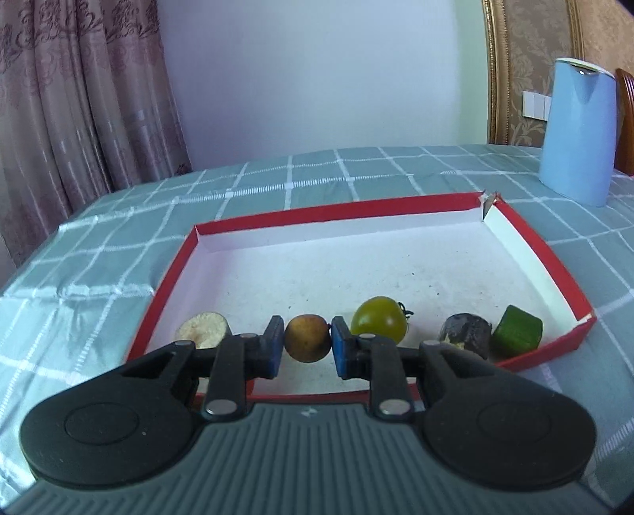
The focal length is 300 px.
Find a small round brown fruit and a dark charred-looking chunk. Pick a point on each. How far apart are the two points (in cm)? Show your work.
Small round brown fruit: pixel (307, 337), depth ≈ 12.1 cm
Dark charred-looking chunk: pixel (468, 332), depth ≈ 14.3 cm
Offset across the image ≈ 9.0 cm
Depth offset = 14.3 - 12.1 = 2.2 cm
Total distance = sqrt(offset across the image^2 + depth offset^2) = sqrt(9.0^2 + 2.2^2) = 9.3 cm
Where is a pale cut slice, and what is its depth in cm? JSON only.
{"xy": [203, 327], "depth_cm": 16.9}
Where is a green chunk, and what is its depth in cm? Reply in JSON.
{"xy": [517, 330], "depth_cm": 14.3}
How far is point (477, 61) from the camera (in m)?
0.740
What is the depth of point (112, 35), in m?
0.687
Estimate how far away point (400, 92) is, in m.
0.891
